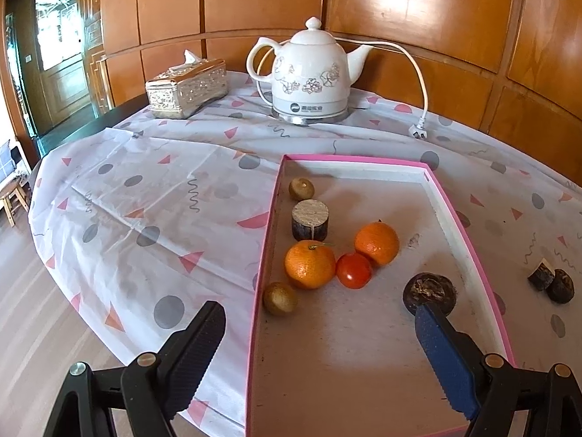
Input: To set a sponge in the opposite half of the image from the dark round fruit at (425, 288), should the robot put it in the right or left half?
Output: Left.
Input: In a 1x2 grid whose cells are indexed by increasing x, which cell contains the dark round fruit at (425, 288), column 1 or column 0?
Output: Column 1.
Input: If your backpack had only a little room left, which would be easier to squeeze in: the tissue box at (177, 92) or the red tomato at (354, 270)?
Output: The red tomato.
